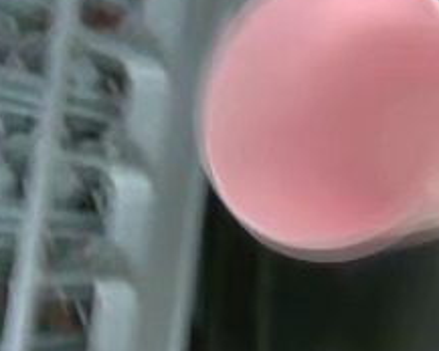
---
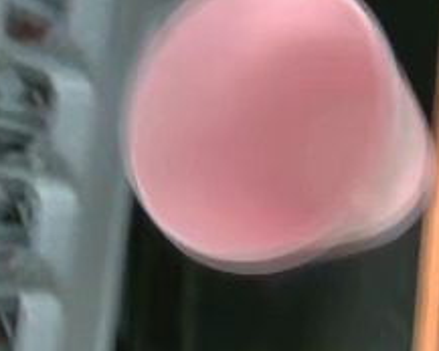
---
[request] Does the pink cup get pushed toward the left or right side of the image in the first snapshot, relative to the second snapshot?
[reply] right
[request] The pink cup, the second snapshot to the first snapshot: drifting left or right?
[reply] right
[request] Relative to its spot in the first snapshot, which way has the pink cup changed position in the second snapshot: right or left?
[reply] left
